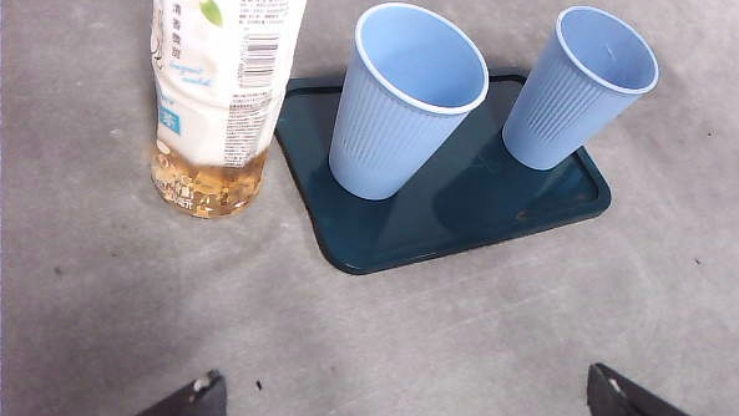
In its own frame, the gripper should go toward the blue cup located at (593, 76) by 12.3 cm to the right and 4.6 cm up.
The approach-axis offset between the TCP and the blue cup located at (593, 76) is 29.3 cm.
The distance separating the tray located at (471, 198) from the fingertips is 31.8 cm.
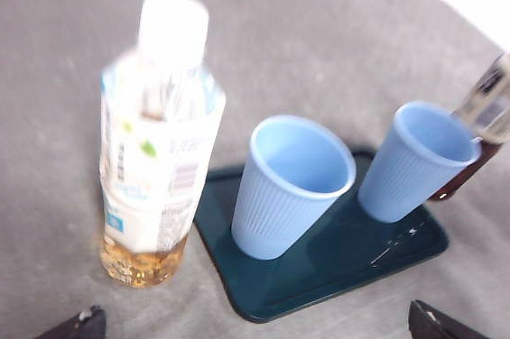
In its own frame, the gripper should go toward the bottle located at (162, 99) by 4.9 cm to the left and 5.4 cm up.
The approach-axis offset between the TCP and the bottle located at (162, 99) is 11.0 cm.
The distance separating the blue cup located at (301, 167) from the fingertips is 24.3 cm.
